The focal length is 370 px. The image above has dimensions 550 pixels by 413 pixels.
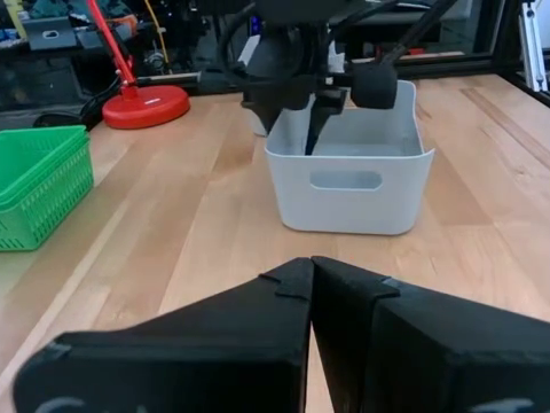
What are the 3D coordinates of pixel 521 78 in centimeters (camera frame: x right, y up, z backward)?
(43.3, 22.4, -64.4)

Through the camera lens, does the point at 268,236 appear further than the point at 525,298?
Yes

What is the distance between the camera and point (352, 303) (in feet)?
0.24

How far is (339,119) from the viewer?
1.489 feet

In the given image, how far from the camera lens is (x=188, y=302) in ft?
0.98

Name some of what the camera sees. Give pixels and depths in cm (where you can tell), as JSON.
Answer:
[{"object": "grey basket", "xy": [348, 178], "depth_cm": 32.8}, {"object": "green basket", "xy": [0, 188]}]

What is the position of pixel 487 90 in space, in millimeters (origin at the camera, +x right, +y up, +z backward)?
(369, 202, -639)

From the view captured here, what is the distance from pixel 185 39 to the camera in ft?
8.54

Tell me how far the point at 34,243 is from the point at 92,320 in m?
0.13

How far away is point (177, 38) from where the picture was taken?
259.3 cm

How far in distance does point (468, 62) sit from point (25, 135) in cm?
72.5

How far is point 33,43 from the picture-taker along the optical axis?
152.6 cm

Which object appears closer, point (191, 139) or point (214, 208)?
point (214, 208)

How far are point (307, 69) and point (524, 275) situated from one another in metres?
0.24

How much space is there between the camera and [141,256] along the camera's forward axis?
0.35 metres

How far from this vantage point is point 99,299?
30.8cm

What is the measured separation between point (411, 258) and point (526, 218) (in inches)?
5.08
